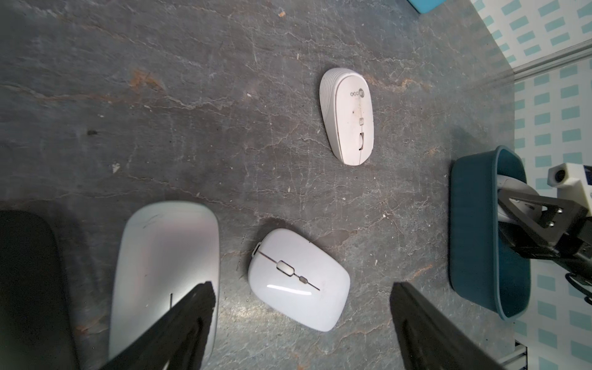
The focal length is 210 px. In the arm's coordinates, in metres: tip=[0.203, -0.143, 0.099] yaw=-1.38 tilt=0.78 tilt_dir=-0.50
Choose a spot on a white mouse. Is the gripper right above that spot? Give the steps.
White mouse: pixel (299, 280)
Going straight down, the gripper lands at: (241, 254)
Error right in the image ≈ 0.041 m
Error up in the image ≈ -0.019 m
Image right, in the arm's axes = (cos(yaw), sin(yaw)) = (cos(-1.38), sin(-1.38)) = (0.190, -0.982)
Image up, in the arm's axes = (-sin(yaw), cos(yaw)) = (0.982, 0.190)
Move = error right · image right + error up · image up = 0.041 · (0.190, -0.982) + (-0.019) · (0.982, 0.190) = (-0.011, -0.044) m
Goal = tip + move = (0.203, -0.143) + (-0.011, -0.044) = (0.192, -0.187) m
Length of the move = √((-0.011)² + (-0.044)²) = 0.045 m
Lined up (within 0.02 m)? 0.045 ≥ 0.02, so no
